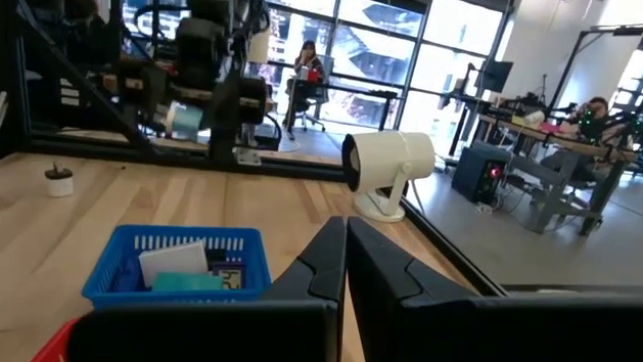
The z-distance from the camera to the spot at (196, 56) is 0.412 metres.
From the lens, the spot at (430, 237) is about 0.587 metres away.
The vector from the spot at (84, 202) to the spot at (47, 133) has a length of 0.273 metres.
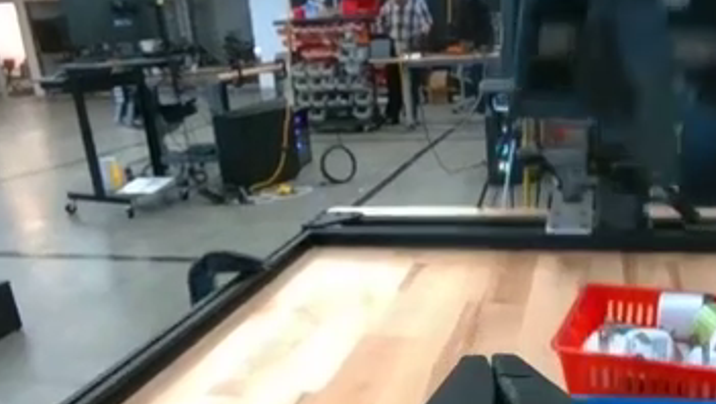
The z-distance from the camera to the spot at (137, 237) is 3.725 metres.
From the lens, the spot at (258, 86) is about 5.210 metres away.
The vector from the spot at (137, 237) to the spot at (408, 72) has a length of 2.470 metres.
